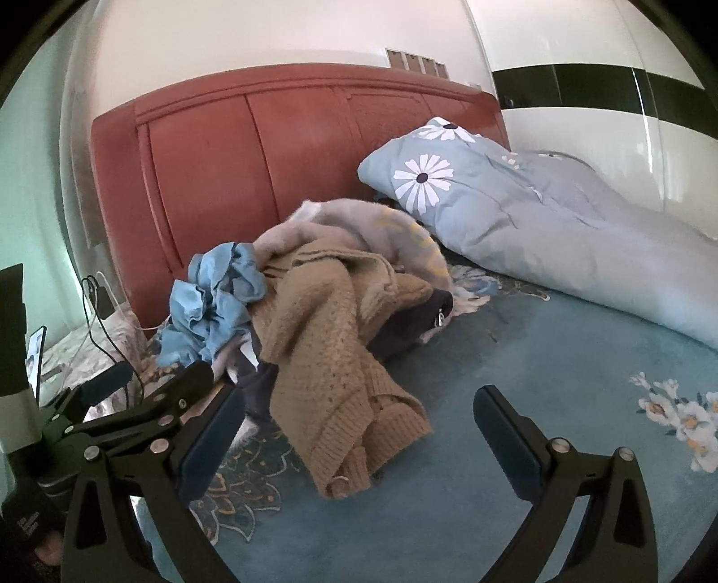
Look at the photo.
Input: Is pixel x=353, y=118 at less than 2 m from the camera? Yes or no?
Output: Yes
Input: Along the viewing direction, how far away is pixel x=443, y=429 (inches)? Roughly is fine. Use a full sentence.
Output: Pixel x=443, y=429 sits 9 in from the camera.
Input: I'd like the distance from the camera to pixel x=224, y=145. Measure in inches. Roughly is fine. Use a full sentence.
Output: The camera sees pixel x=224, y=145 at a depth of 19 in.
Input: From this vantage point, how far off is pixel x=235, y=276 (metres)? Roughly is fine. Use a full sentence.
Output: The depth of pixel x=235, y=276 is 0.32 m.
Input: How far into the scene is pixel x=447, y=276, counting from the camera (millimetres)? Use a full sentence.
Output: The camera sees pixel x=447, y=276 at a depth of 423 mm.
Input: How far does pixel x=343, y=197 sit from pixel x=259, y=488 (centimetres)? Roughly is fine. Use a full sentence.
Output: From pixel x=259, y=488 to pixel x=343, y=197 it is 66 cm.
